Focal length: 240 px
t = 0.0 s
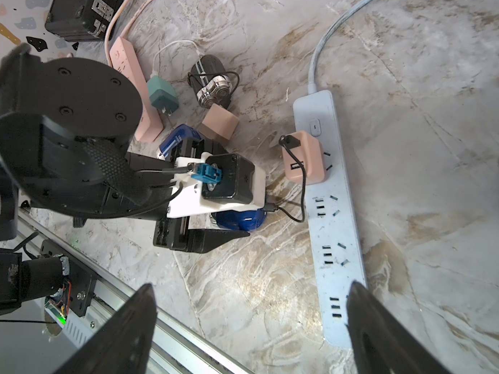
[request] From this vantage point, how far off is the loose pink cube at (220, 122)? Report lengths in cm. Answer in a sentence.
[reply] I'd say 32.5cm.
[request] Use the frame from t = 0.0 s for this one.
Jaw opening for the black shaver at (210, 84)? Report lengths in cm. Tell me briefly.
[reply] Around 5.4cm across.
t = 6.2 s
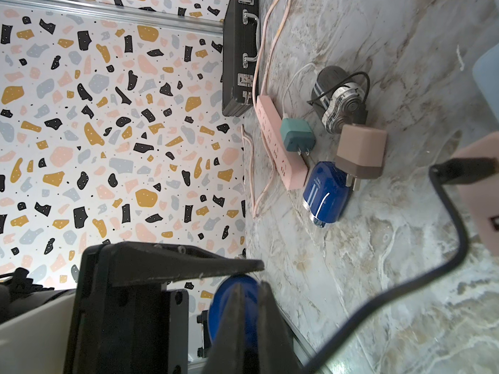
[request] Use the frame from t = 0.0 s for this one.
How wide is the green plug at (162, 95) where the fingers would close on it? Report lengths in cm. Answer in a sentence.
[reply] I'd put it at 4.5cm.
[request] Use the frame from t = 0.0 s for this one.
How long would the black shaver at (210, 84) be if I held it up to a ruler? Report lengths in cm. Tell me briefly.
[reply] About 7.8cm, I think.
